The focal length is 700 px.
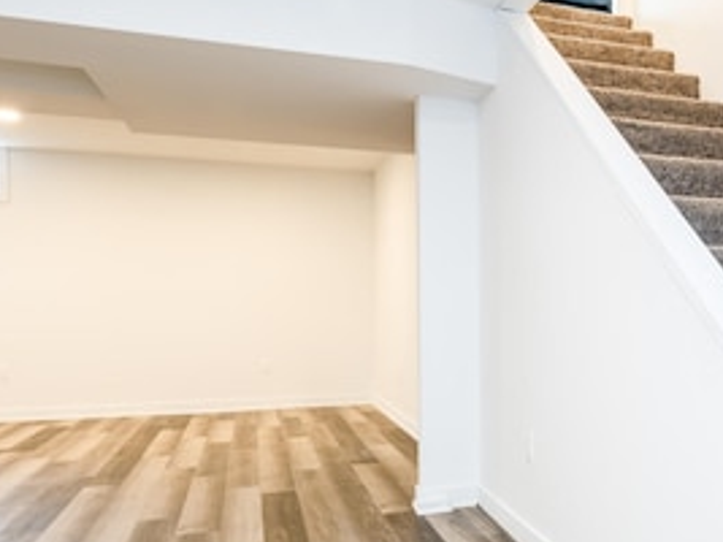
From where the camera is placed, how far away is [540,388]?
2555mm

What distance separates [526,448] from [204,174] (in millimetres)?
5130

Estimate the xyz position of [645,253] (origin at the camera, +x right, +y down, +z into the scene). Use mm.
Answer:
(753, -49, 1750)

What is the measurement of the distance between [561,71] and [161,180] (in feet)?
17.2

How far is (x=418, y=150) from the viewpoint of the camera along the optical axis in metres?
3.44

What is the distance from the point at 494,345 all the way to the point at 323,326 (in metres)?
4.18

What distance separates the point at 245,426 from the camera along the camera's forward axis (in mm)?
6096

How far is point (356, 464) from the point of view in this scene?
4.42 meters

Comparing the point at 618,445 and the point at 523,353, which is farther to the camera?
the point at 523,353

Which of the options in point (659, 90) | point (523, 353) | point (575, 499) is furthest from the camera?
point (659, 90)

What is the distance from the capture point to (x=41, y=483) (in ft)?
14.5

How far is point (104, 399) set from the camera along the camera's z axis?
697 cm

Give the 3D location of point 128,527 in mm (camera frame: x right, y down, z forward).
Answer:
(-957, 1141, 3411)

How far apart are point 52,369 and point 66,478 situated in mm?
2654

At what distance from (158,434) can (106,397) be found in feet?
4.10

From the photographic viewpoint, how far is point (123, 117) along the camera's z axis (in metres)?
4.17

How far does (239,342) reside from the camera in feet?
23.4

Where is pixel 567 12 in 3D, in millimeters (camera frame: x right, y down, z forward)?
(1184, -1458, 3938)

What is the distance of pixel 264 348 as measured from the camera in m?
7.14

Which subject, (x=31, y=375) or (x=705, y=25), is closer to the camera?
(x=705, y=25)

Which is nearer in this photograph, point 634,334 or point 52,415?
point 634,334

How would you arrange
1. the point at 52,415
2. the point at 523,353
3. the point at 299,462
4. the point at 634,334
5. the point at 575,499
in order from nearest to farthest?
1. the point at 634,334
2. the point at 575,499
3. the point at 523,353
4. the point at 299,462
5. the point at 52,415

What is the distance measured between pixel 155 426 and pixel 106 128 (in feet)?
7.69
